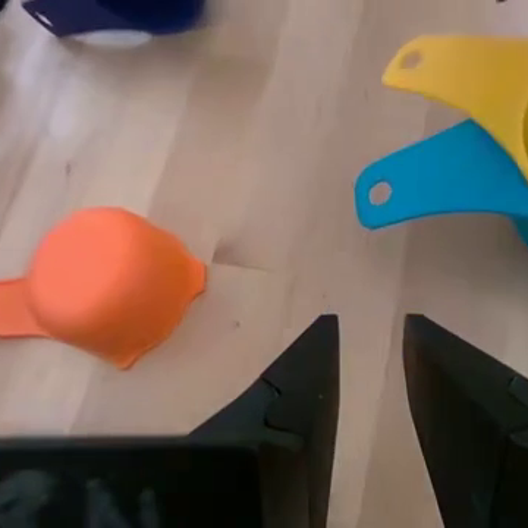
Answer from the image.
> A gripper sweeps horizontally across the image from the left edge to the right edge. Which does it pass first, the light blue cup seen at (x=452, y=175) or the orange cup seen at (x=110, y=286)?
the orange cup
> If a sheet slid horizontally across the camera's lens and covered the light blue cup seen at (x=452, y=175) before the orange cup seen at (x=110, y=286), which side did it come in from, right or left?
right
